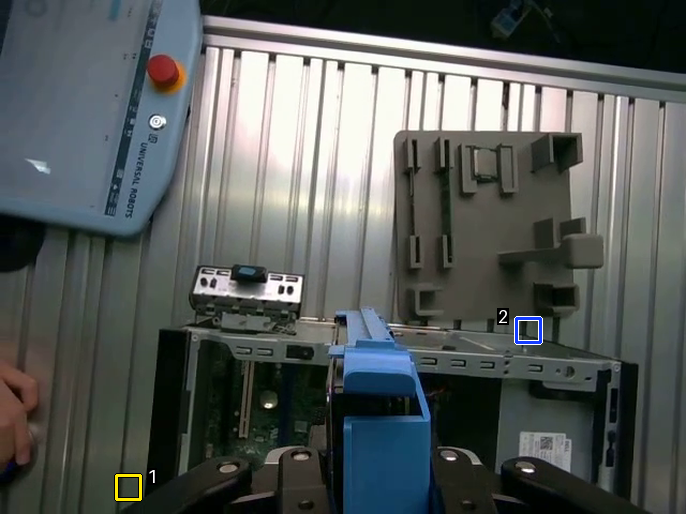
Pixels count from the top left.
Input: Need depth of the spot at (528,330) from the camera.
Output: Around 0.497 meters.
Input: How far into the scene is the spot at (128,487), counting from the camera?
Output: Around 0.460 meters.
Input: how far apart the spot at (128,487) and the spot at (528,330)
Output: Around 0.486 meters.
